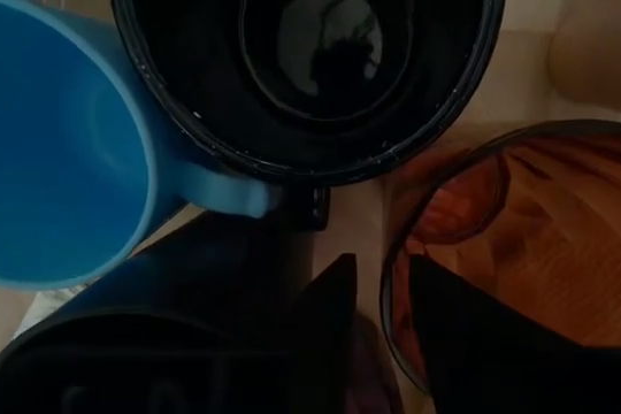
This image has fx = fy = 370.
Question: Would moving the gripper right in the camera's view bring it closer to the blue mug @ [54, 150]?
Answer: no

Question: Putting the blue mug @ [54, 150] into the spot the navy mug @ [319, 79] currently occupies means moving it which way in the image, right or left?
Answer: right

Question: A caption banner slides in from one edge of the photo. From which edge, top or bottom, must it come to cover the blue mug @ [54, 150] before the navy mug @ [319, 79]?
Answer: bottom

